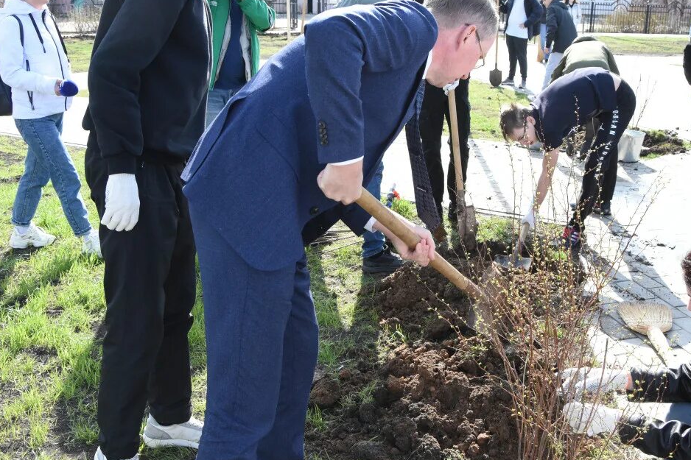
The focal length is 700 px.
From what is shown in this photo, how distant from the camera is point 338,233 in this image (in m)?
5.49

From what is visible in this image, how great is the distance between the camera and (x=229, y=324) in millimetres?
1937

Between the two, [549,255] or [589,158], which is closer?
[549,255]

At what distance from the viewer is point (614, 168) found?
5.42 m

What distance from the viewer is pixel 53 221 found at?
5.55m

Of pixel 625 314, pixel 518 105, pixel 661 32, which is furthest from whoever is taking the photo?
pixel 661 32

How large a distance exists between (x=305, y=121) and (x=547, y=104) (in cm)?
311

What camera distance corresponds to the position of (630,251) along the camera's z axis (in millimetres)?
5047

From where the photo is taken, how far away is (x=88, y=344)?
147 inches

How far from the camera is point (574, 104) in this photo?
15.0ft

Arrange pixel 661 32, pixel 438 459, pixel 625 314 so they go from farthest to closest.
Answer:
pixel 661 32, pixel 625 314, pixel 438 459

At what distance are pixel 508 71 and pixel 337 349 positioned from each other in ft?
37.7

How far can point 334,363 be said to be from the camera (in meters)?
3.56

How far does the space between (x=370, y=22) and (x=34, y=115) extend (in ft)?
11.8

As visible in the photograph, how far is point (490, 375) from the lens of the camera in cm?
297

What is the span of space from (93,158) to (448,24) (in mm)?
1288

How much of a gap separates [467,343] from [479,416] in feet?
1.37

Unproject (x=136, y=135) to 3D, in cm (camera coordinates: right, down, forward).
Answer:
(-67, -30, 229)

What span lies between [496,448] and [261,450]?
95cm

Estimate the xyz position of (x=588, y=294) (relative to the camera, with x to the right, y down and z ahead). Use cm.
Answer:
(117, 31, 332)

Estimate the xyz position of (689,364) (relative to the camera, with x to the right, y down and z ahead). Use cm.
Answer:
(129, 51, 258)

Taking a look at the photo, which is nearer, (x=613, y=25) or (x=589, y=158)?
(x=589, y=158)

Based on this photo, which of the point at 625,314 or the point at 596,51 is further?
the point at 596,51
